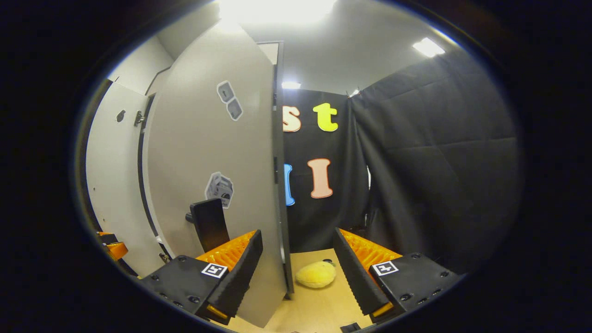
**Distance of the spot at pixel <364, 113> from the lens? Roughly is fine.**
102 centimetres

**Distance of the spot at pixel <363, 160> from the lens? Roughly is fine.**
103 centimetres

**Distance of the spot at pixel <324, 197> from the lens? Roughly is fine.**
104 centimetres

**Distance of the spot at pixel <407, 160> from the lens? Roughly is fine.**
65 centimetres

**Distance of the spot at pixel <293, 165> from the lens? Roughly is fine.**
101 centimetres

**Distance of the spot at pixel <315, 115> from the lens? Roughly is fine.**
112 centimetres

